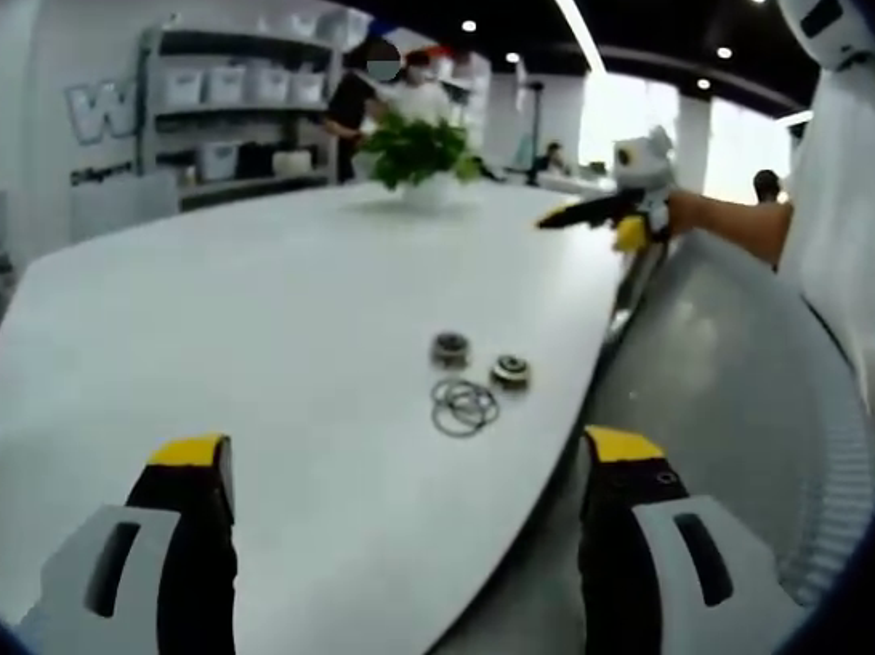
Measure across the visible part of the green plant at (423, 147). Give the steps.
Real span ≈ 27.2 cm
Edges: (374, 153), (467, 143)
Apparent span = √((467 - 374)² + (153 - 143)²) = 94 px
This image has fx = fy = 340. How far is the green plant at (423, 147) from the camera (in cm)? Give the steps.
Depth = focal length · real span / apparent span = 340 · 27.2 / 94 = 98.4 cm
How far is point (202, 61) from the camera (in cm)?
190.5
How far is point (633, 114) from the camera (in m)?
3.747
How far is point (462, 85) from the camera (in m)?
3.756
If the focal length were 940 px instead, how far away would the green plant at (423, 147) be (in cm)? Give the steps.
Depth = focal length · real span / apparent span = 940 · 27.2 / 94 = 272.0 cm
